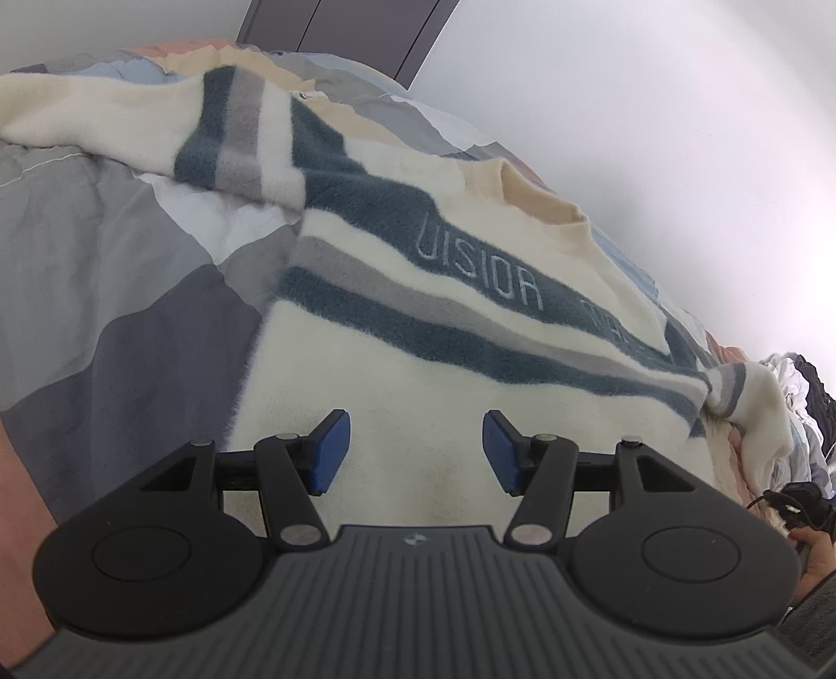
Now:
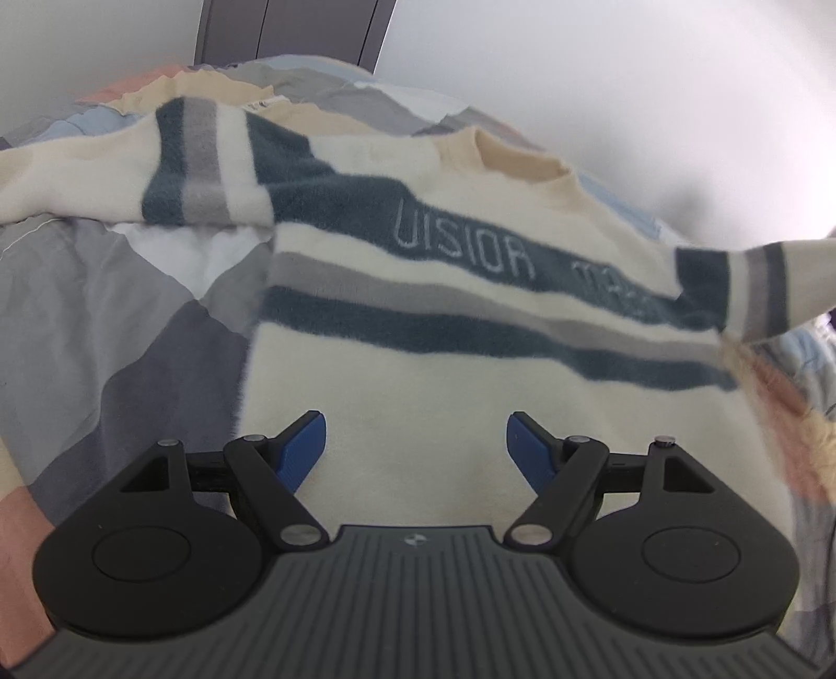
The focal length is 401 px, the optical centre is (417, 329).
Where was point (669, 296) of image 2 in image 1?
[661, 351]
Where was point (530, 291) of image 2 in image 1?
[537, 320]
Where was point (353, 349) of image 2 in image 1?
[365, 343]
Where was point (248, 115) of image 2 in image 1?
[294, 100]
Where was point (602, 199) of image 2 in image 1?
[608, 252]
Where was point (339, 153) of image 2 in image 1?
[371, 158]
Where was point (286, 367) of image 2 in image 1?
[297, 347]
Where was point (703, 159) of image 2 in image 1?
[710, 231]
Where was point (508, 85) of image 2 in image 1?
[534, 127]
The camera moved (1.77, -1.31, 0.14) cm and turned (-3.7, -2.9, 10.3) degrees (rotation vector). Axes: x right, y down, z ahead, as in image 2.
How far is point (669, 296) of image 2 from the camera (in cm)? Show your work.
Match in image 1: (661, 351)
Lens distortion: too large to triangulate
Depth by eye ≈ 41.4 cm
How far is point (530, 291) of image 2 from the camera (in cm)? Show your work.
Match in image 1: (537, 320)
Lens distortion: small
Corrected for the turn = (537, 320) rotated by (3.7, 2.9, -10.3) degrees = (554, 270)
Parallax in x = 554 - 530 = 24 px
Pixels from centre = 554 - 417 = 137 px
Depth = (focal length × move right - pixels from centre × move ahead) / parallax = (401 × 1.77 - 137 × 0.14) / 24 = (709.77 - 19.18) / 24 = 690.59 / 24 = 28.8 cm
